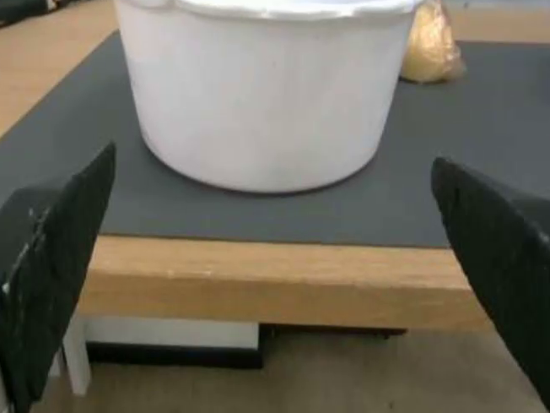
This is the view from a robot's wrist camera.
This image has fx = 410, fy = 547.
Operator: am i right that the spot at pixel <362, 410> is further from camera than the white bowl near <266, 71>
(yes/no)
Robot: yes
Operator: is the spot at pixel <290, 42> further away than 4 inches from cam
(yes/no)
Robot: yes
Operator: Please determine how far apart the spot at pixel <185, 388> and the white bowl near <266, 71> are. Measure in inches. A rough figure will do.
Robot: 39 inches
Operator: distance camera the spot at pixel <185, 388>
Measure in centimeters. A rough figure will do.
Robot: The camera is 111 centimeters from the spot at pixel <185, 388>.
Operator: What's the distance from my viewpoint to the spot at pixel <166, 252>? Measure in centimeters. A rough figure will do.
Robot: Close to 24 centimeters.
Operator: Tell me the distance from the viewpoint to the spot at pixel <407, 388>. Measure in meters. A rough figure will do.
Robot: Its depth is about 1.16 meters.
